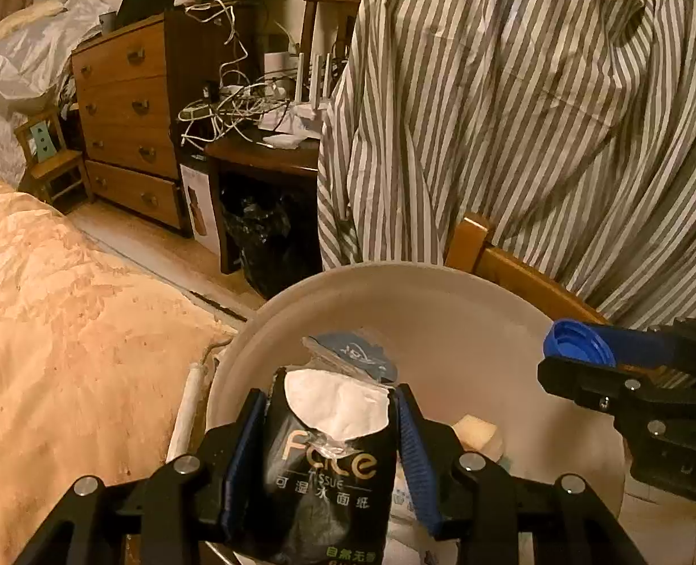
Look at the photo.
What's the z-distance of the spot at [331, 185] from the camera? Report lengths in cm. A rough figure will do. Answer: about 66 centimeters
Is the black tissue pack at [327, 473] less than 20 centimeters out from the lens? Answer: yes
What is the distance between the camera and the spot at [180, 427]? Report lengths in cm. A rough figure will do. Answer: about 16 centimeters
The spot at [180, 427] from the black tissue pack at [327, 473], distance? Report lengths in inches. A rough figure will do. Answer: about 5 inches
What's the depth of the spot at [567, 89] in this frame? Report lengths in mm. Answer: about 404 millimeters
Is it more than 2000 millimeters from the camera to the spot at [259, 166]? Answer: no
